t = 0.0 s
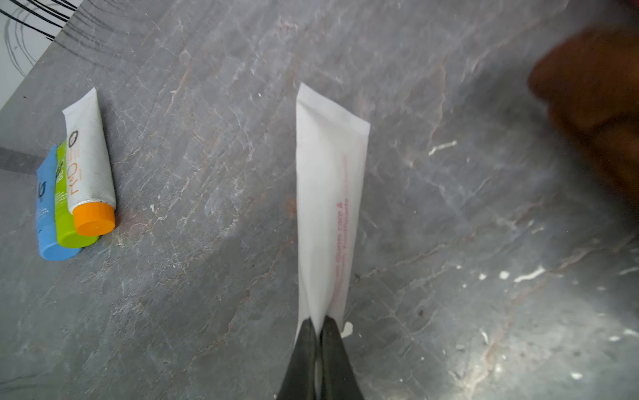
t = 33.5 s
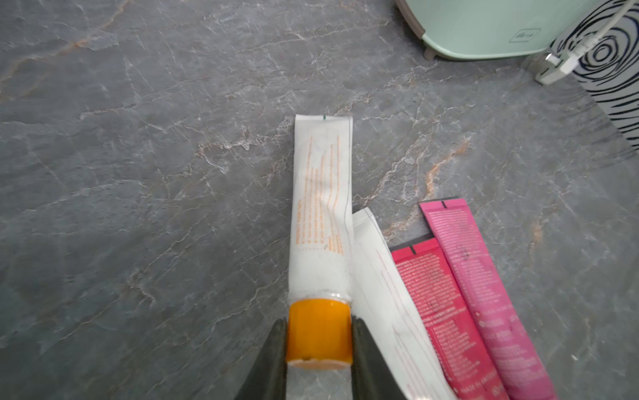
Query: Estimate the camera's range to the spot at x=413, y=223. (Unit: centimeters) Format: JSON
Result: {"value_cm": 18.5}
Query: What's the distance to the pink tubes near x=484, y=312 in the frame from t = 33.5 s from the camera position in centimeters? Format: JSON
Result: {"value_cm": 15.1}
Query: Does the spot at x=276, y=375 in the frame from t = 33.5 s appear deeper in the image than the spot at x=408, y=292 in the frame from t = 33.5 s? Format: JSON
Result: {"value": false}
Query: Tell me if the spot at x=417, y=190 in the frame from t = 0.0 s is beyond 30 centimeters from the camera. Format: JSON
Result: {"value": false}
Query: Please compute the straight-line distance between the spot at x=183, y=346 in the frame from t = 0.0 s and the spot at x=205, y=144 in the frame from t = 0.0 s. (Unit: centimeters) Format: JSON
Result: {"value_cm": 15.6}
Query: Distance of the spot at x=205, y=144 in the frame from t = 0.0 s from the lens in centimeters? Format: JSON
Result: {"value_cm": 19.8}
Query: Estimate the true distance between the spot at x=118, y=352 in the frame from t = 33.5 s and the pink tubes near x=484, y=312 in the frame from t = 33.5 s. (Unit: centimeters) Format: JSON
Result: {"value_cm": 22.0}
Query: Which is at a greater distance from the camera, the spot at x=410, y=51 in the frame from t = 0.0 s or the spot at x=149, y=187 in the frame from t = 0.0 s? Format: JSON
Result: {"value": "spot at x=149, y=187 in the frame from t = 0.0 s"}
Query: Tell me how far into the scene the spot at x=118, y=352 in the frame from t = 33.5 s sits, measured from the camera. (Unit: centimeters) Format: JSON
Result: {"value_cm": 11.8}
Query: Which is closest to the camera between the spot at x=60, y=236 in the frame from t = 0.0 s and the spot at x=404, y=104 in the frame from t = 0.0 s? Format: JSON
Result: {"value": "spot at x=404, y=104 in the frame from t = 0.0 s"}
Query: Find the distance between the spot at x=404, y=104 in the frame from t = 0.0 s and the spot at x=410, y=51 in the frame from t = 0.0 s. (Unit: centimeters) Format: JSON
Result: {"value_cm": 3.4}
